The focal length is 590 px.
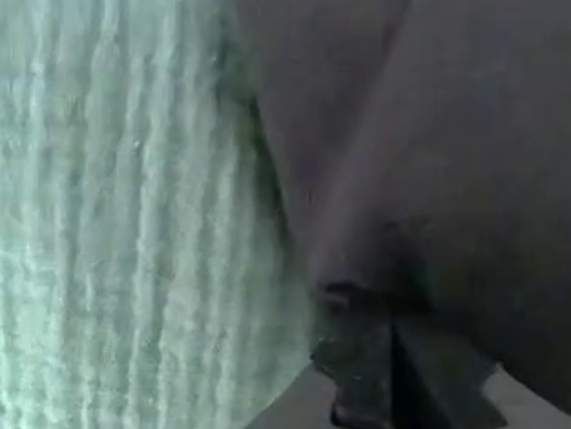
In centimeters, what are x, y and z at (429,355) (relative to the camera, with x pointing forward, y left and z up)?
(7.7, -1.9, -1.8)

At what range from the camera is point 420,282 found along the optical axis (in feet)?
0.303

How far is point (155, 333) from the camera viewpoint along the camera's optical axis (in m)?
0.108

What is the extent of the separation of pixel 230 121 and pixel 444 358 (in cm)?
5.2

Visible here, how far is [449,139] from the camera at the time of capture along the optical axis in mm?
88

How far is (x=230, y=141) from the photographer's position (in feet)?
0.333

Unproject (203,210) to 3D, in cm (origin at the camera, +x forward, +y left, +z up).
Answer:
(10.3, 1.4, 0.1)

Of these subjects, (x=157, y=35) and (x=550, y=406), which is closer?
(x=550, y=406)

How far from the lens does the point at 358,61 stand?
9.1cm

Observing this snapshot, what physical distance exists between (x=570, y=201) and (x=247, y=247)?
5.4cm

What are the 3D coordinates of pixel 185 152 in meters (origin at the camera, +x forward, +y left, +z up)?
(0.100, 0.017, 0.010)

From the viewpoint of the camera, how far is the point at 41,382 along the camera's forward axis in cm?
11.0

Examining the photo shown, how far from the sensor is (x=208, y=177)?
0.102 metres

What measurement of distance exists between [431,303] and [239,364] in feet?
0.125

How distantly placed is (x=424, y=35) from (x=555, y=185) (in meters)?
0.030

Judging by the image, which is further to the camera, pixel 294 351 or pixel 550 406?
pixel 294 351

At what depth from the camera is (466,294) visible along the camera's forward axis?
0.091 m

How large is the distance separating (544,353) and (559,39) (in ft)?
0.158

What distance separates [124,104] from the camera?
0.320 feet

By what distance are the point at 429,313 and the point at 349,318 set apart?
13 mm
